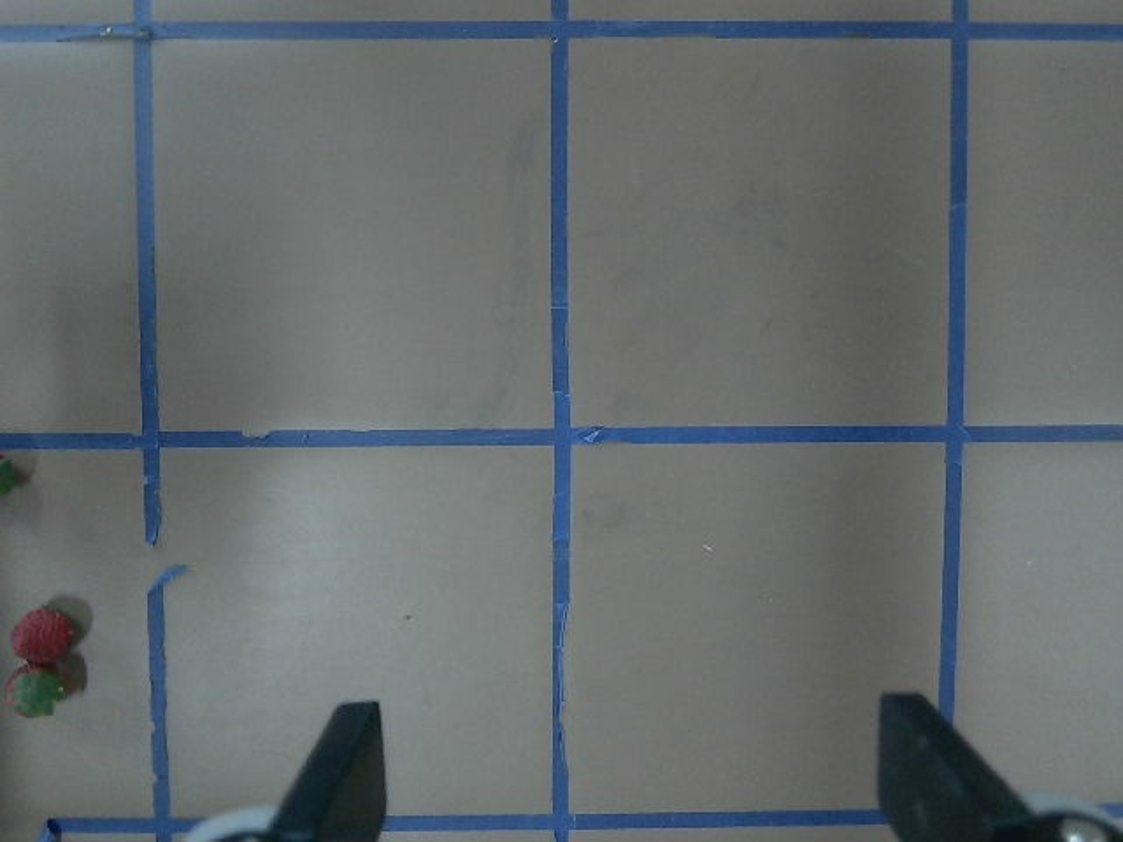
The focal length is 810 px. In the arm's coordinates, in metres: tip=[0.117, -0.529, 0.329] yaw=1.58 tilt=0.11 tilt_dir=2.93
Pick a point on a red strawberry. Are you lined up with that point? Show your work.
Red strawberry: at (44, 632)
Going straight down, the gripper lands at: (577, 524)
Offset right in the picture ≈ -0.310 m
Offset up in the picture ≈ -0.053 m
Picture right, in the arm's axes = (cos(yaw), sin(yaw)) = (cos(1.58), sin(1.58)) = (-0.009, 1.000)
Picture up, in the arm's axes = (-sin(yaw), cos(yaw)) = (-1.000, -0.009)
Move = offset right × picture right + offset up × picture up = -0.310 × (-0.009, 1.000) + (-0.053) × (-1.000, -0.009) = (0.056, -0.310) m
Goal = tip + move = (0.117, -0.529) + (0.056, -0.310) = (0.173, -0.839) m
Length of the move = √(0.056² + (-0.310)²) = 0.315 m
Lined up (within 0.02 m)? 0.315 ≥ 0.02, so no
